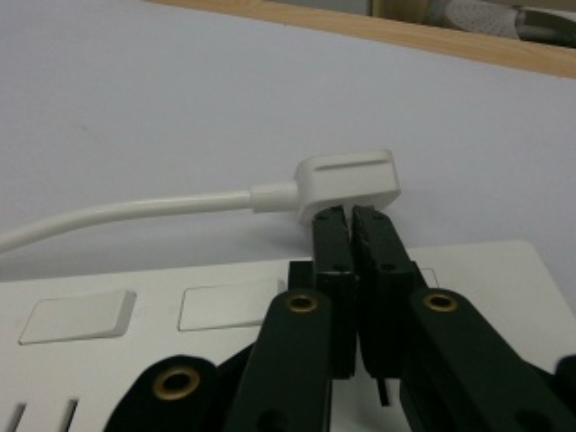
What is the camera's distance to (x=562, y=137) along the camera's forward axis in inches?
7.46

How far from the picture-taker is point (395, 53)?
269mm

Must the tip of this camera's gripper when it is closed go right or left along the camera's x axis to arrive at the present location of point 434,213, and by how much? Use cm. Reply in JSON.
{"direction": "right", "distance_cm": 4.6}

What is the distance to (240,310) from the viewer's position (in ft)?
0.359

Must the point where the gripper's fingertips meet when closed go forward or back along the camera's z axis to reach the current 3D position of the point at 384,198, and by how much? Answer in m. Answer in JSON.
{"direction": "forward", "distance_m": 0.025}

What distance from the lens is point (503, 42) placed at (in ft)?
1.027

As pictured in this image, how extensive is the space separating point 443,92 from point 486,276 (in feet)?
0.504

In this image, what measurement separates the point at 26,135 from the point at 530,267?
0.259 metres

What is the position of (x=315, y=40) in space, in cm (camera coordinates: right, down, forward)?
(2.1, -13.2, 29.3)

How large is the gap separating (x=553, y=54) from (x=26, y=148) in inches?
14.53

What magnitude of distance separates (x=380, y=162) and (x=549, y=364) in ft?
0.261

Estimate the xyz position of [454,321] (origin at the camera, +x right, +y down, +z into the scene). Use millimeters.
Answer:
(27, 17, 63)

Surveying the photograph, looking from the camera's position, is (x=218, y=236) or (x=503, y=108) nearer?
(x=218, y=236)

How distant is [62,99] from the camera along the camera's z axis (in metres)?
0.260

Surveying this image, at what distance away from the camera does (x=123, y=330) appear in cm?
11.0

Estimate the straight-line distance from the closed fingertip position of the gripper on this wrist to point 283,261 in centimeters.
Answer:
2.1

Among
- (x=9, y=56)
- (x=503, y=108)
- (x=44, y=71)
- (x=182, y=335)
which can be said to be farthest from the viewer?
(x=9, y=56)

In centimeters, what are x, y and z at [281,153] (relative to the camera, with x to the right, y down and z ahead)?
(-0.3, -3.1, 19.9)

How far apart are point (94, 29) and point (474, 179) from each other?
0.333m

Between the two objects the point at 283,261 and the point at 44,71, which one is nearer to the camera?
the point at 283,261

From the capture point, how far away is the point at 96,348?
0.107 m

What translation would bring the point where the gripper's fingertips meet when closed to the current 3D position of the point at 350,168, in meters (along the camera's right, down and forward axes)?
(0.005, -0.023, 0.023)

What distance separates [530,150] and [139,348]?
0.189m

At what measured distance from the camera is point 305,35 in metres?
0.302

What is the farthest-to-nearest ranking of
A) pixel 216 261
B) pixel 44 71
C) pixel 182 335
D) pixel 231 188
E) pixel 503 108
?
pixel 44 71, pixel 503 108, pixel 231 188, pixel 216 261, pixel 182 335

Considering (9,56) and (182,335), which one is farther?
(9,56)

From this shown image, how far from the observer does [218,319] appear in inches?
4.27
